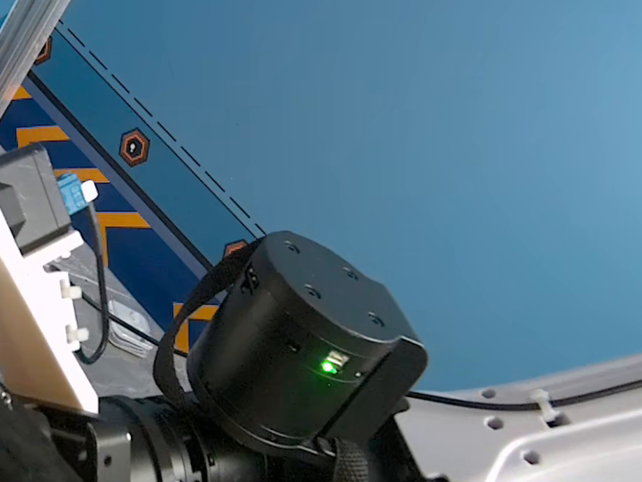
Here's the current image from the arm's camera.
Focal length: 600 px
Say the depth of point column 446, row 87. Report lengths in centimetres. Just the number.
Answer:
72.7
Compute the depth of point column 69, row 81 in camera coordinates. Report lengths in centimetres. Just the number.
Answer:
77.4
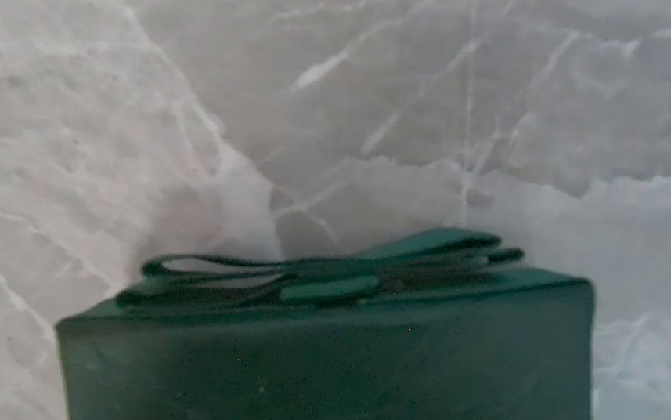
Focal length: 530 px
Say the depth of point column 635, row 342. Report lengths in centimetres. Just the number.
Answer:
10.6
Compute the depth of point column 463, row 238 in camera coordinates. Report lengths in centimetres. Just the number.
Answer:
10.3
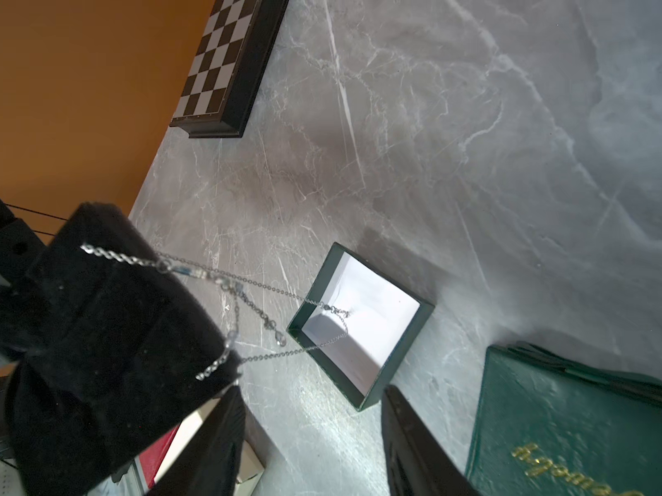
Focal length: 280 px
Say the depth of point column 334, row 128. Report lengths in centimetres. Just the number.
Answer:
29.8
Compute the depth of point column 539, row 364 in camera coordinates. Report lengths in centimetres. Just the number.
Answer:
15.8
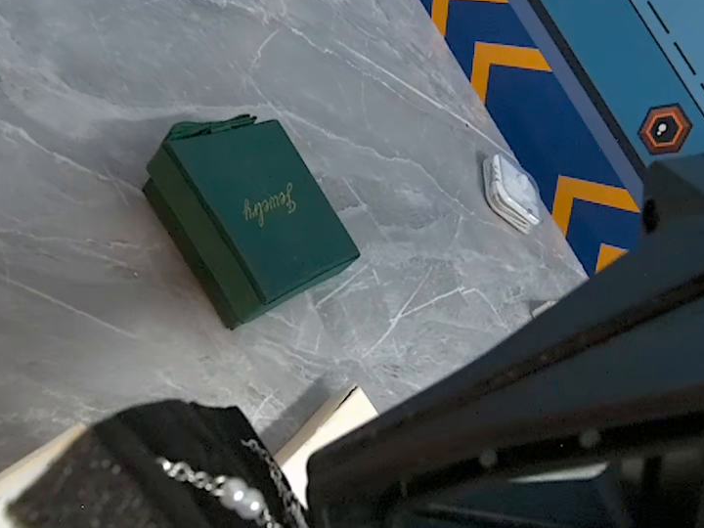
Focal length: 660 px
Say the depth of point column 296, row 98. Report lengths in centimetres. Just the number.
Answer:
46.7
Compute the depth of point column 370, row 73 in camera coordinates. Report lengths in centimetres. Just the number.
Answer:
55.4
